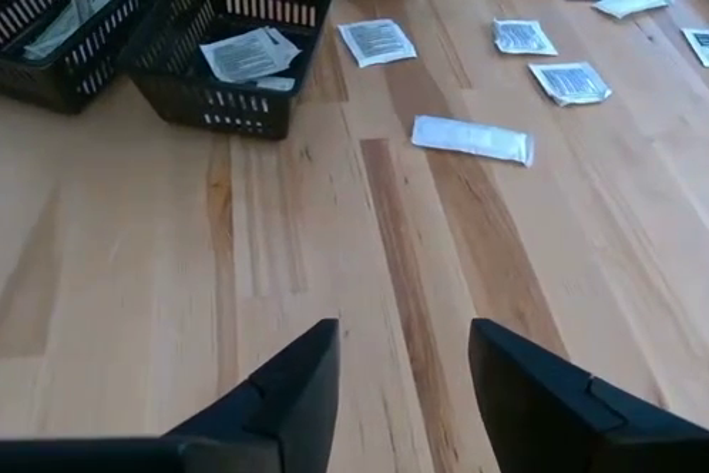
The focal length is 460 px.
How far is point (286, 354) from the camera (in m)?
0.085
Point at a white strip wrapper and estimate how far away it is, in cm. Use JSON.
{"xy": [470, 137], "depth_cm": 33.6}
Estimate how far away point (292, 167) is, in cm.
30.7
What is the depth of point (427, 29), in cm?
40.2
